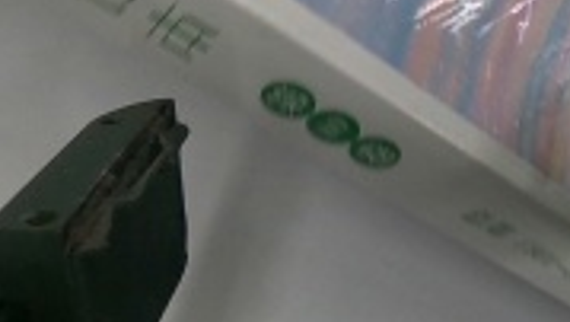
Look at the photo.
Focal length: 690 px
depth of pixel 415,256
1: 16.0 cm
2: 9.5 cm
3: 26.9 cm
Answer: 1
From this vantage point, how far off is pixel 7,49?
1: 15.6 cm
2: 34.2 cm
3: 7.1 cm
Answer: 1
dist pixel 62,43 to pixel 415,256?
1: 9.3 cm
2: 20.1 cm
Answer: 1
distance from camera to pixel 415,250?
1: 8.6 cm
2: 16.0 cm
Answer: 2
